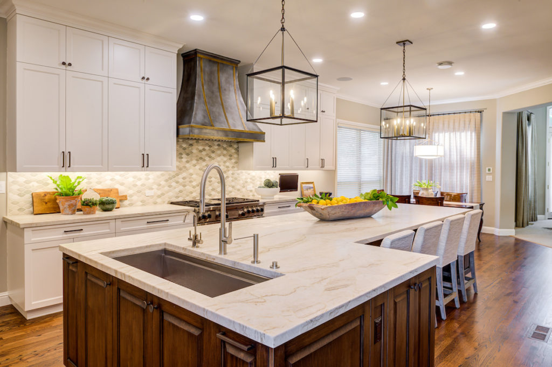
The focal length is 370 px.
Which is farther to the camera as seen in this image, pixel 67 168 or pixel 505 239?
pixel 505 239

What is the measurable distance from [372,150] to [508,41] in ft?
14.3

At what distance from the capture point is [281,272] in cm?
163

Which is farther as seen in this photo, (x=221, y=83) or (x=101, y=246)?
(x=221, y=83)

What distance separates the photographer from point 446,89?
6.88m

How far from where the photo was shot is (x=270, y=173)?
606cm

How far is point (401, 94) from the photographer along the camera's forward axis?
23.8 feet

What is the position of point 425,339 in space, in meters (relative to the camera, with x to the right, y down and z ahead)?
(0.79, 0.83, 1.93)

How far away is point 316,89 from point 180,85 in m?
2.56

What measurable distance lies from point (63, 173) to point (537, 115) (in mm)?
10633

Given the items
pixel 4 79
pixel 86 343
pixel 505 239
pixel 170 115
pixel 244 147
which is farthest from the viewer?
pixel 505 239

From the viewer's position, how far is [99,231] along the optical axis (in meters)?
3.56

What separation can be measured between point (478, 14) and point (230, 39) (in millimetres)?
2554

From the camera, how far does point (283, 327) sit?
3.55 feet

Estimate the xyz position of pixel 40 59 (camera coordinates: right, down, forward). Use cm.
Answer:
(-217, -114, 338)

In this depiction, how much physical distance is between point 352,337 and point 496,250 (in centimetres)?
578

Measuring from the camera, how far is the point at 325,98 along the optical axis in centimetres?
655

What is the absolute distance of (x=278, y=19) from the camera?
11.9 feet

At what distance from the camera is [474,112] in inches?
302

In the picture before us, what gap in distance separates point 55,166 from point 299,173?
4.00 m

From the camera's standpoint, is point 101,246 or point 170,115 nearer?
point 101,246

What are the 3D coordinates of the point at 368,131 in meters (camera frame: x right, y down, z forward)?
(2.08, -1.17, 8.25)

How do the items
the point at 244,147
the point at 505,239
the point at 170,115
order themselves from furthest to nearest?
the point at 505,239 → the point at 244,147 → the point at 170,115
